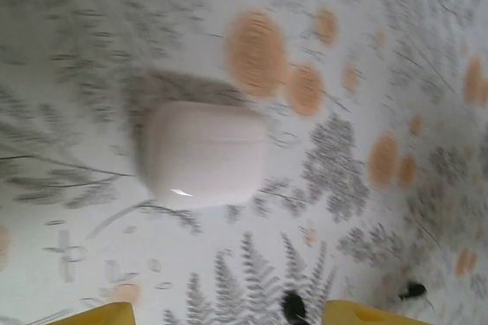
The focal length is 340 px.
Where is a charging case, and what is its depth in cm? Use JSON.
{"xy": [204, 153], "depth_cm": 13.8}
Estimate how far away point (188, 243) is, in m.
0.164
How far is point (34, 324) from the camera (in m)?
0.128
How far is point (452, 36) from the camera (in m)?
0.293
